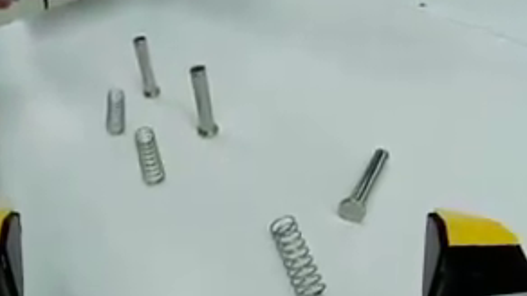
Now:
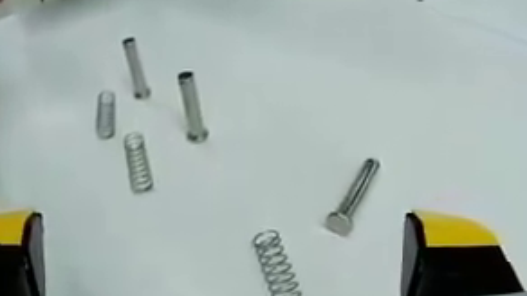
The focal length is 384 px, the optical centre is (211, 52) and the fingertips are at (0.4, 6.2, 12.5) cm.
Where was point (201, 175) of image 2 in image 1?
[212, 168]
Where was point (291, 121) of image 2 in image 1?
[300, 117]
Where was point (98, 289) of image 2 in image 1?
[107, 280]
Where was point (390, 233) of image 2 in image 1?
[402, 220]
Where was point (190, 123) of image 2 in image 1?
[201, 119]
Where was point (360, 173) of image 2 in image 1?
[370, 163]
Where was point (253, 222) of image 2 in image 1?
[268, 211]
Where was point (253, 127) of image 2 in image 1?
[260, 123]
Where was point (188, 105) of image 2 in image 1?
[199, 101]
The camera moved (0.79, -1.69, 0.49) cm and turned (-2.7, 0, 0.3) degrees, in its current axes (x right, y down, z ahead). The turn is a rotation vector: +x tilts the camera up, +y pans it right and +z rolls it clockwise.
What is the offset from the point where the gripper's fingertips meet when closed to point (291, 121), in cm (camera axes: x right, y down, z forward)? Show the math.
Same point in image 1: (300, 117)
Lens distortion: small
Corrected for the turn = (300, 117) rotated by (2.7, 0, -0.3) degrees = (300, 98)
Shift in y = 98 - 121 = -23 px
Pixels from centre = 98 - 52 = 46 px
Depth = (focal length × move down - pixels from centre × move ahead) / shift = (384 × (-1.69) - 46 × 0.49) / (-23) = (-648.96 - 22.54) / (-23) = -671.5 / (-23) = 29.2 cm
Right of the camera ≈ 6.3 cm
Down from the camera ≈ 5.4 cm
From the fingertips = (right, down, depth) - fingertips = (6.3, 5.4, 29.2) - (0.4, 6.2, 12.5) = (5.9, -0.8, 16.7) cm
Between the fingers? no
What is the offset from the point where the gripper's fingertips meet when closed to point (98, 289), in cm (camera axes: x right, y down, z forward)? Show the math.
Same point in image 1: (107, 280)
Lens distortion: too large to triangulate
Depth ≈ 18.0 cm
Right of the camera ≈ -6.4 cm
Down from the camera ≈ 13.4 cm
From the fingertips = (right, down, depth) - fingertips = (-6.4, 13.4, 18.0) - (0.4, 6.2, 12.5) = (-6.8, 7.2, 5.5) cm
Between the fingers? no
